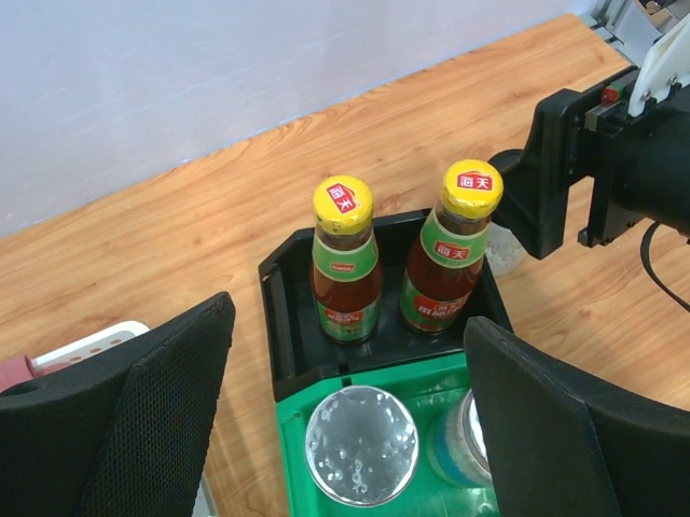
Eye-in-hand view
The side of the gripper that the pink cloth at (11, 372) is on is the left.
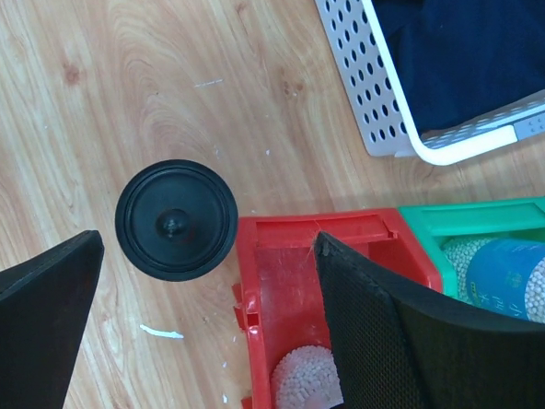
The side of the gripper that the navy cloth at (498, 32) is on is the right.
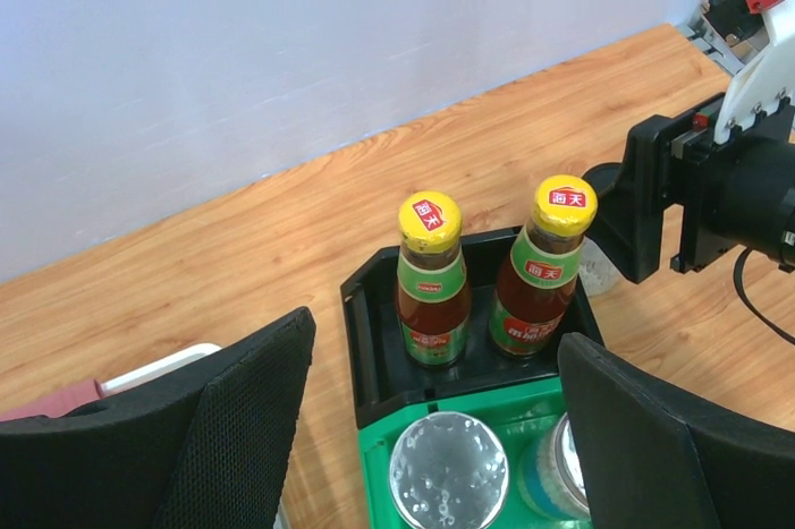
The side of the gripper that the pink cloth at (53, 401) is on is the left.
